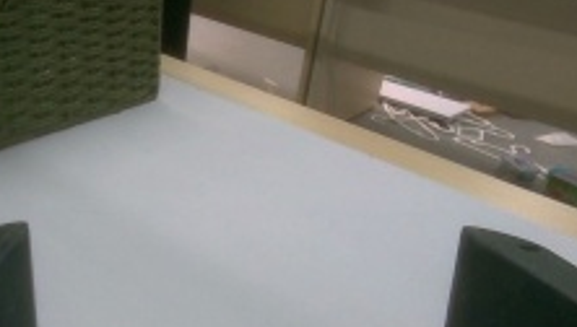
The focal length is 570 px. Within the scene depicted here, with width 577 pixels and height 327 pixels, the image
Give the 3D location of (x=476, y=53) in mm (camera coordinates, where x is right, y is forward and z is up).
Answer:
(511, 1719, 301)

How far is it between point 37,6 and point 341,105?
1.905 metres

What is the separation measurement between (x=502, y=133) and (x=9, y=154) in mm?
2315

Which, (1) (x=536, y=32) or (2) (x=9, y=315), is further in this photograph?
(1) (x=536, y=32)

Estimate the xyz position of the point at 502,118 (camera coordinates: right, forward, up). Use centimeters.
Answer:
(89.4, 262.8, 18.4)

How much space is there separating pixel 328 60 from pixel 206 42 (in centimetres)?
86.5

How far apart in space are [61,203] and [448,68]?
61.57 inches

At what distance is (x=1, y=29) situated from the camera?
15.24 inches

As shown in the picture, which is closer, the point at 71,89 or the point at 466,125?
the point at 71,89

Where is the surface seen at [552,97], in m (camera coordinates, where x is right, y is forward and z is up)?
(0.683, 1.655, 0.168)

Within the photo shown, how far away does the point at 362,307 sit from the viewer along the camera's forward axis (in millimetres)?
330

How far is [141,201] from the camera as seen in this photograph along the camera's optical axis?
1.279 feet

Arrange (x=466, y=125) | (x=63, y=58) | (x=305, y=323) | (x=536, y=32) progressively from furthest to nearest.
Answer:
(x=466, y=125), (x=536, y=32), (x=63, y=58), (x=305, y=323)

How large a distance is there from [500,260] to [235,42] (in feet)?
8.445

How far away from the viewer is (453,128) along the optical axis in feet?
8.033

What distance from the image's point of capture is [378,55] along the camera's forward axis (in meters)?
1.876

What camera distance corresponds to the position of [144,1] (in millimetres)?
497

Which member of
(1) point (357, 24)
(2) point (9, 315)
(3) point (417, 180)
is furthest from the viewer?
(1) point (357, 24)

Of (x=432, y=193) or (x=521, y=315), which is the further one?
(x=432, y=193)

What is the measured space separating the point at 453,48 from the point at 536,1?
0.232 meters

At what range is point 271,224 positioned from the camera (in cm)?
39.0

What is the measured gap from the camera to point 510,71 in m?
1.689

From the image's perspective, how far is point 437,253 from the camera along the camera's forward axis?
393 millimetres
